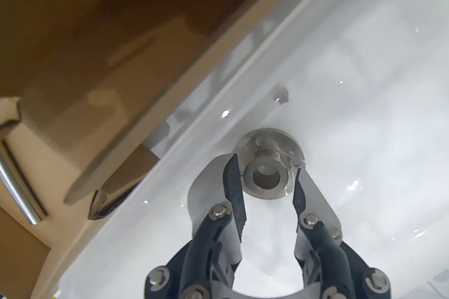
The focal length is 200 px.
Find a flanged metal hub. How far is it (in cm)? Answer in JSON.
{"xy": [271, 157], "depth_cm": 13.1}
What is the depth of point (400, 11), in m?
0.120
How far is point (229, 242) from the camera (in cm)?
9.1
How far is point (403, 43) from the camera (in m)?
0.129
